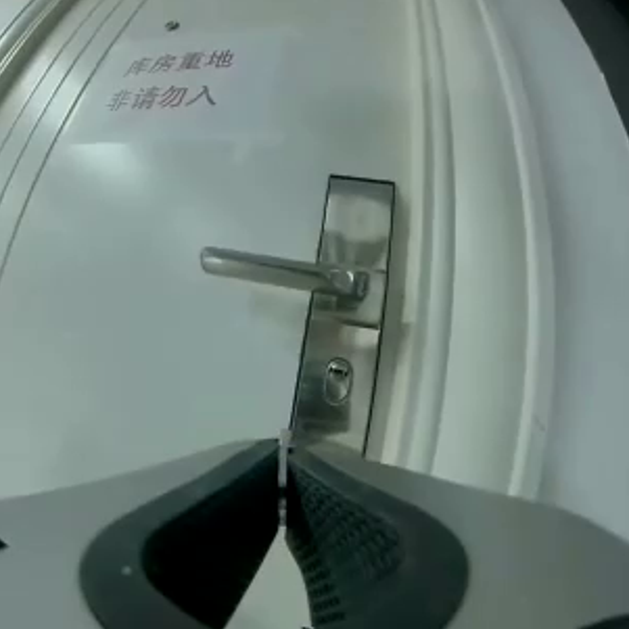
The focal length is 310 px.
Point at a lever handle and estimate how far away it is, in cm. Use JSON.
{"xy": [312, 278], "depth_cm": 23.3}
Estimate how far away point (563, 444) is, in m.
0.21
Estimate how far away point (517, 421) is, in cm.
20.1
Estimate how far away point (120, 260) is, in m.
0.33
